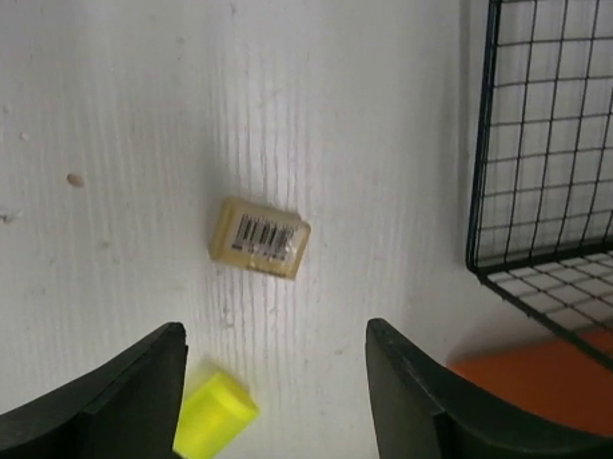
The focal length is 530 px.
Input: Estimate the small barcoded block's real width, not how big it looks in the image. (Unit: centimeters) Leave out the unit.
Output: 2.4
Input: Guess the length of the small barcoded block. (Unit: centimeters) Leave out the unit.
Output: 3.4
